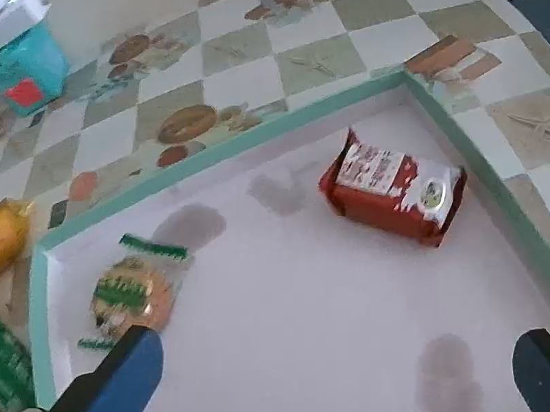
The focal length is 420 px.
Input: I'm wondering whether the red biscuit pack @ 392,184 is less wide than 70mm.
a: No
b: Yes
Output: b
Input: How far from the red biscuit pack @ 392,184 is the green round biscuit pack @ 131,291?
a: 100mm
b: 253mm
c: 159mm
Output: c
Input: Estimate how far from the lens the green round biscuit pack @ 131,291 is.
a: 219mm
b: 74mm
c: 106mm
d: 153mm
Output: a
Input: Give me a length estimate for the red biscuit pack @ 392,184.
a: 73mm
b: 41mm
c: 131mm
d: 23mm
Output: a
